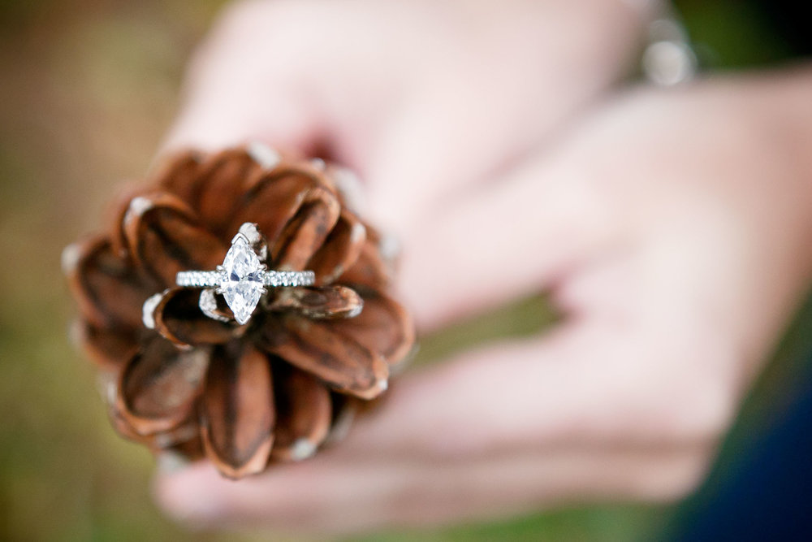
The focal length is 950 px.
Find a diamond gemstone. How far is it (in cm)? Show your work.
Position in the image: (242, 279)
Edge pixels: (240, 236), (243, 323)
Size in pixels = sqrt((243 - 240)^2 + (323 - 236)^2) = 87 px
Actual size: about 1.2 cm
Distance = focal length * actual size / size in pixels = 950 * 1.2 / 87 = 13.1 cm
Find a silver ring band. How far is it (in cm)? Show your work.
Position in the image: (263, 275)
Edge pixels: (175, 279), (315, 279)
Size in pixels = 315 - 175 = 140 px
Actual size: about 1.9 cm
Distance = focal length * actual size / size in pixels = 950 * 1.9 / 140 = 12.9 cm
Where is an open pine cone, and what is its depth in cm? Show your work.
Position in the image: (220, 354)
Edge pixels: (64, 262), (403, 359)
Size in pixels = sqrt((403 - 64)^2 + (359 - 262)^2) = 353 px
Actual size: about 5.3 cm
Distance = focal length * actual size / size in pixels = 950 * 5.3 / 353 = 14.3 cm
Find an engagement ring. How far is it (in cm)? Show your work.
Position in the image: (242, 277)
Edge pixels: (179, 285), (310, 271)
Size in pixels = sqrt((310 - 179)^2 + (285 - 271)^2) = 132 px
Actual size: about 1.8 cm
Distance = focal length * actual size / size in pixels = 950 * 1.8 / 132 = 13.0 cm
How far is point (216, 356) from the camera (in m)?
0.14
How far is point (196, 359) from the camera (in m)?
0.15
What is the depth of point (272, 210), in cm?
14.3
